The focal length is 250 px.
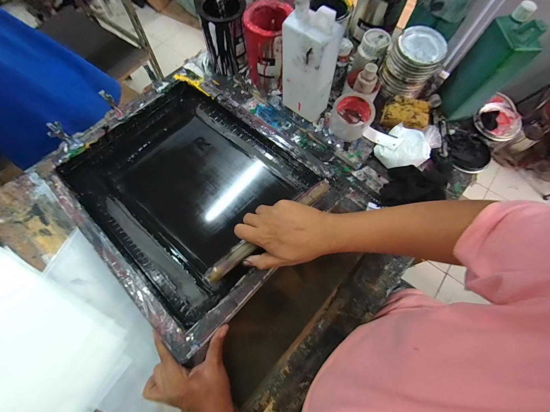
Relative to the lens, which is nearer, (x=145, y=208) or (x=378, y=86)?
(x=145, y=208)

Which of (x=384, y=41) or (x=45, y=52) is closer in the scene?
(x=384, y=41)

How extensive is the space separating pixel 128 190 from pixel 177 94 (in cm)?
27.7

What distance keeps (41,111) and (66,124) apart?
5.2cm

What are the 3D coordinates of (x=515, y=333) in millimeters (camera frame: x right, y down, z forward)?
(191, 101, 197)

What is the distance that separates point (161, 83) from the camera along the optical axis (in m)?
0.60

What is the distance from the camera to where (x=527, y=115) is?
56.95 inches

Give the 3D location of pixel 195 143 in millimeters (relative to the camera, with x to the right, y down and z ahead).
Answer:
(-181, -143, 564)

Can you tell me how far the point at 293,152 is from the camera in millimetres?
500

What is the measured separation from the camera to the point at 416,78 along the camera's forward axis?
1.774ft

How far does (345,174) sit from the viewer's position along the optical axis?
0.57 m

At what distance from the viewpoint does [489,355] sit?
202 mm

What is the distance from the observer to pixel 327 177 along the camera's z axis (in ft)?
1.56

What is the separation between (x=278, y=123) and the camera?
2.029ft

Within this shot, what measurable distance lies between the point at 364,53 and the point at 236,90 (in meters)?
0.32

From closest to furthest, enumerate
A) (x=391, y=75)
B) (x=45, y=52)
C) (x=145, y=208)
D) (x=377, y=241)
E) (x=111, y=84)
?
(x=377, y=241) → (x=145, y=208) → (x=391, y=75) → (x=45, y=52) → (x=111, y=84)

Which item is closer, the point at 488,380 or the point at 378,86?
the point at 488,380

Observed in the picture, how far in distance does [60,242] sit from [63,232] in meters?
0.02

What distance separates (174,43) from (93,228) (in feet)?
6.28

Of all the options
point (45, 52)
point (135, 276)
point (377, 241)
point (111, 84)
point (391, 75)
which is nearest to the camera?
point (377, 241)

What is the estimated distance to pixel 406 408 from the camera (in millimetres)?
227

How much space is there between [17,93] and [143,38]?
86.5cm

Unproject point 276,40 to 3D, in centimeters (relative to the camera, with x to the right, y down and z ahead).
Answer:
(0.2, -34.7, 51.9)
